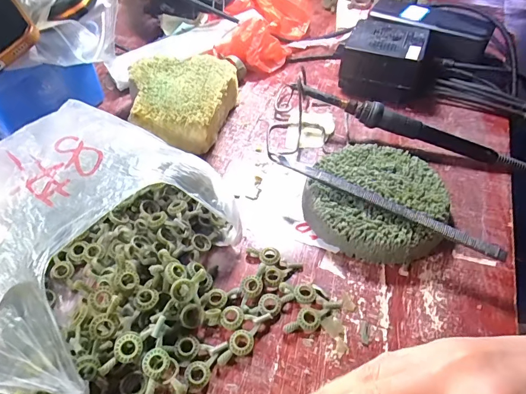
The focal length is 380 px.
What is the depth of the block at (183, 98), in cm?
35.7
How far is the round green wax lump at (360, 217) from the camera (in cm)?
28.8
